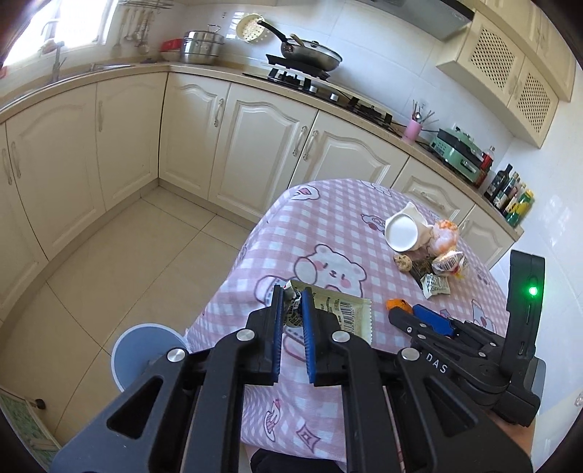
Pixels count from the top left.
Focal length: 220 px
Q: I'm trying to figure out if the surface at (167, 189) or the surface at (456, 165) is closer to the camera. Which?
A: surface at (456, 165)
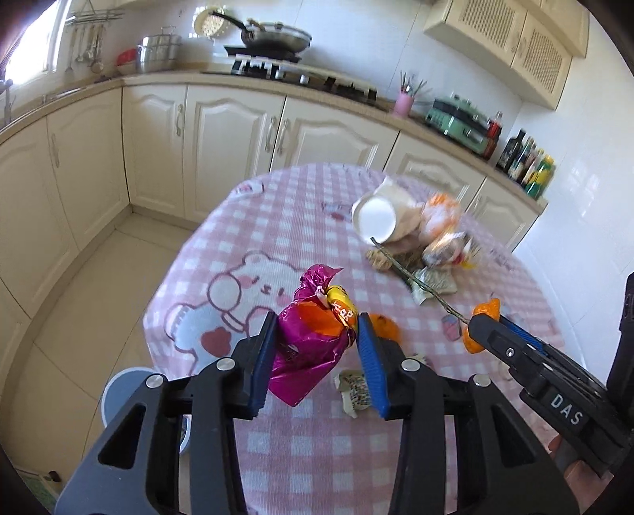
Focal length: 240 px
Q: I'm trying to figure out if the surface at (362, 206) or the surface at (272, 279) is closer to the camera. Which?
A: surface at (272, 279)
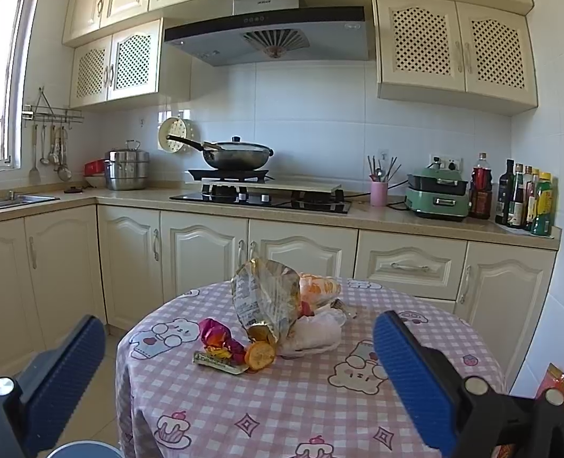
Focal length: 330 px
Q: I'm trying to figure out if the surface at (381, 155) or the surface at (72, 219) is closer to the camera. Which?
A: surface at (72, 219)
